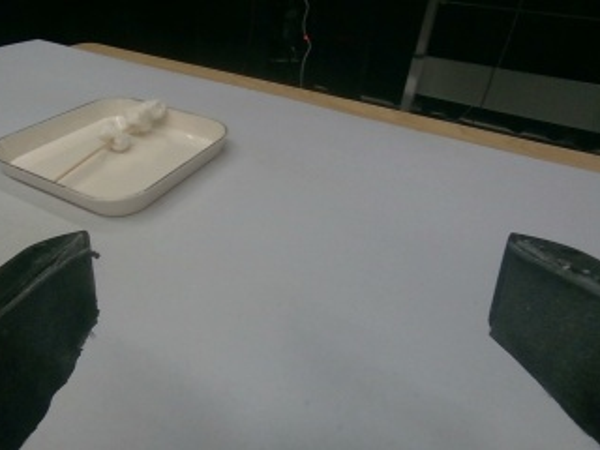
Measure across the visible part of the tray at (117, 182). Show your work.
Physical span ≈ 15.5 cm
Opposite edges: (35, 187), (208, 120)
Apparent span = √((208 - 35)² + (187 - 120)²) = 186 px
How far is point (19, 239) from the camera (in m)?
0.26
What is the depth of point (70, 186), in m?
0.30
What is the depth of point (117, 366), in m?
0.19
